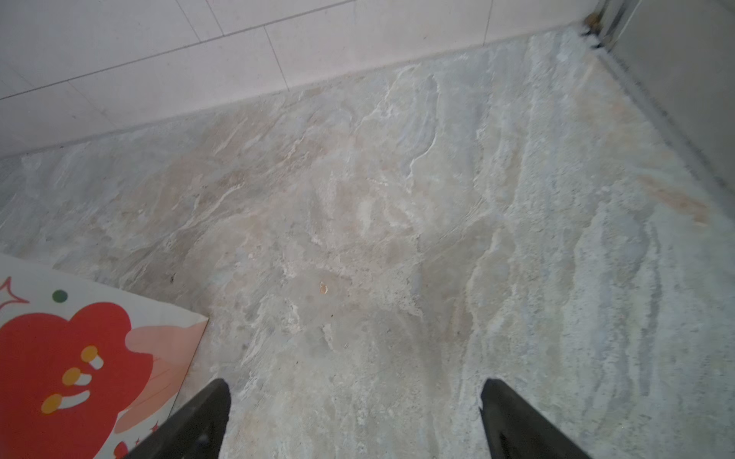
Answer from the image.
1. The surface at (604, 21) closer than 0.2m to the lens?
nope
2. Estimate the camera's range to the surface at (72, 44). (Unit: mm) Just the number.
361
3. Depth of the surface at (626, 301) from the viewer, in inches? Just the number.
7.7
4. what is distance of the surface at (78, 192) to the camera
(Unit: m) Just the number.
0.391
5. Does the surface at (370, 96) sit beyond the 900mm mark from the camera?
nope
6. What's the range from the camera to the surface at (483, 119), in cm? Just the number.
29.9
